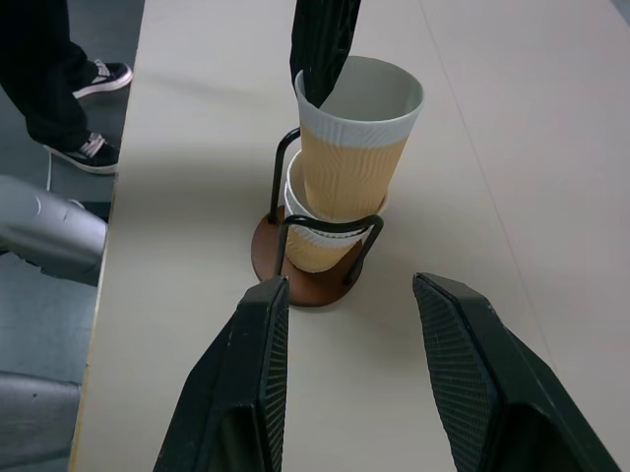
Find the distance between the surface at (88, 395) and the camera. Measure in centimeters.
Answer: about 28.1 cm
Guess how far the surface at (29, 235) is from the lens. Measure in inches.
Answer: about 16.2 in
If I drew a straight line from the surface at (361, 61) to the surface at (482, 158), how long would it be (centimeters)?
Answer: about 30.0 cm
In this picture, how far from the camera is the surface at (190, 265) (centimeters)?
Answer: about 33.5 cm
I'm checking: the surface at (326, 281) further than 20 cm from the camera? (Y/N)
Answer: Y
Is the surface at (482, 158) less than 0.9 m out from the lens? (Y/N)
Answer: Y
